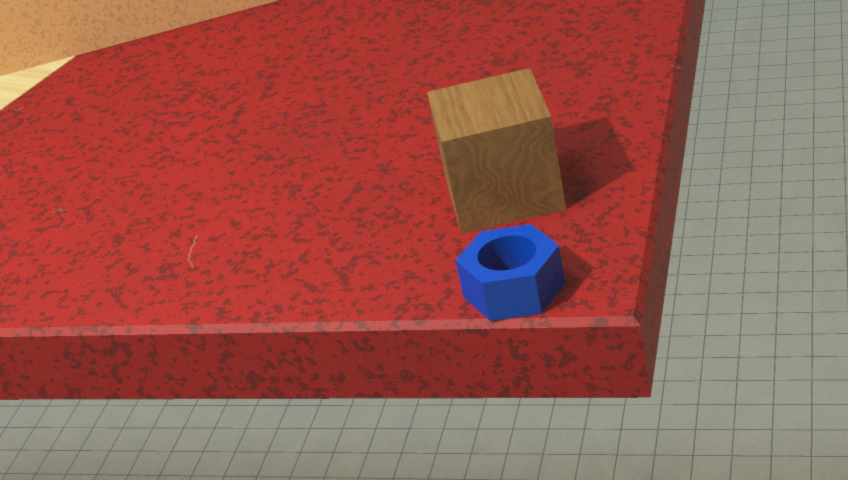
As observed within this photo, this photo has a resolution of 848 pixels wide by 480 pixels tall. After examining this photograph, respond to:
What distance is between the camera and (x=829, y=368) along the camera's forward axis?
1.526 m

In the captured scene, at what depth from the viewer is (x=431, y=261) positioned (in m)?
0.443

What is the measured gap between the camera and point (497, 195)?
44.6cm

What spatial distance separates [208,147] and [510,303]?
0.167m

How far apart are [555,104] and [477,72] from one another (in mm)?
43

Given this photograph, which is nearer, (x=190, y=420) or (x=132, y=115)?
(x=132, y=115)

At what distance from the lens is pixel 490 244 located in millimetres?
421

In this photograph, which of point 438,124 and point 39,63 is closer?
point 438,124

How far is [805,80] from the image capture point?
79.56 inches

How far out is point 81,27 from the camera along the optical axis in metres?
0.615

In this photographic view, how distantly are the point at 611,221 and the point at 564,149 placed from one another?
1.88 inches

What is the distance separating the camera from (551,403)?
61.62 inches

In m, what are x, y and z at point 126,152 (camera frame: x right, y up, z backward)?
(-0.109, 0.032, -0.540)

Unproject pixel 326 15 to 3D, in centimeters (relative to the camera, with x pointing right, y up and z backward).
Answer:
(-4.0, 9.3, -60.7)

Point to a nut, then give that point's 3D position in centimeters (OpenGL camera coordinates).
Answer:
[513,285], at (2.5, -1.3, -40.5)

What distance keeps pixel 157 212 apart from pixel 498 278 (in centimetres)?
14.7

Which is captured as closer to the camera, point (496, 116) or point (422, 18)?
point (496, 116)

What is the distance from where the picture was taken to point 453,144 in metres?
0.435
